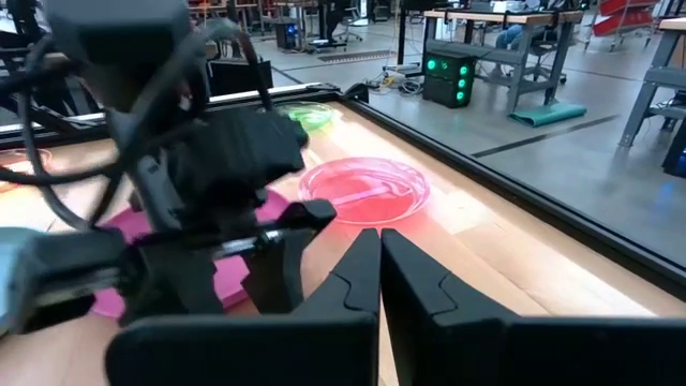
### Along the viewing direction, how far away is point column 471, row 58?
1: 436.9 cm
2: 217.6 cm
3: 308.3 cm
3: 308.3 cm

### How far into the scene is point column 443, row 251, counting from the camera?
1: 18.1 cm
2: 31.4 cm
2: 31.4 cm

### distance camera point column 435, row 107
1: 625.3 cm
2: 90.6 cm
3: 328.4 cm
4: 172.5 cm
3: 328.4 cm

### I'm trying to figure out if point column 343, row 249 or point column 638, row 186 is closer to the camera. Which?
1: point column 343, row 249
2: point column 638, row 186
1: point column 343, row 249

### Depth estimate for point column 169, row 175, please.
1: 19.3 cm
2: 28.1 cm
1: 19.3 cm

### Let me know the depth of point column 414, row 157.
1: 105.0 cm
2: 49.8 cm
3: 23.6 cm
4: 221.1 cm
2: 49.8 cm

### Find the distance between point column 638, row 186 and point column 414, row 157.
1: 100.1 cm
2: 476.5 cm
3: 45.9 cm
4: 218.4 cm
4: 218.4 cm

